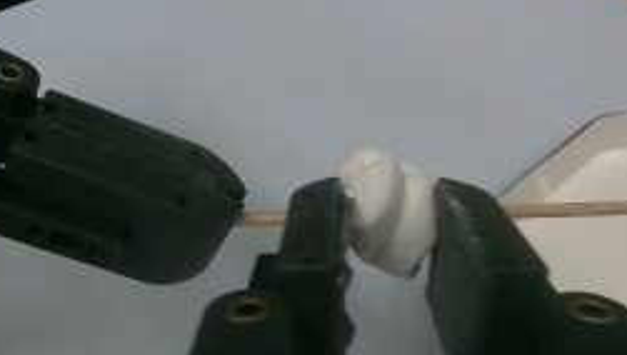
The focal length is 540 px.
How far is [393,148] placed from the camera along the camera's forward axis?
265 millimetres

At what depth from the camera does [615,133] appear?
0.800 feet

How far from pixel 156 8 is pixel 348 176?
308 mm

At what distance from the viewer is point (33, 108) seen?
0.099m

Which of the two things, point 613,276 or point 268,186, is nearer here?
point 613,276

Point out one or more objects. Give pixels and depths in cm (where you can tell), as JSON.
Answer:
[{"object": "thin wooden skewer", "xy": [605, 206]}, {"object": "soft white marshmallow", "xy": [380, 208], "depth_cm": 9.2}]

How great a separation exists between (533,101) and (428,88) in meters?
0.054

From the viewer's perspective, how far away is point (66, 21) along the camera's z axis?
361 mm

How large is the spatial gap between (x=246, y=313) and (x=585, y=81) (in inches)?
10.78

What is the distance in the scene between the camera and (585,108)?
0.892ft

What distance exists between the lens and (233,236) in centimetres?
23.9

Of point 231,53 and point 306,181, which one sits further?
point 231,53

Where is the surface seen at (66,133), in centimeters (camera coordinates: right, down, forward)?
(-4.2, -0.7, 9.4)

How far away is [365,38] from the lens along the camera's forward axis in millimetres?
325

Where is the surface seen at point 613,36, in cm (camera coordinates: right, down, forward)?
(17.3, -8.2, 30.9)

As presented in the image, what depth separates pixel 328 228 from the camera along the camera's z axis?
3.24 inches

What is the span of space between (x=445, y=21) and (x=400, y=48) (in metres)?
0.039

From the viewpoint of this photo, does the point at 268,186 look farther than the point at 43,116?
Yes
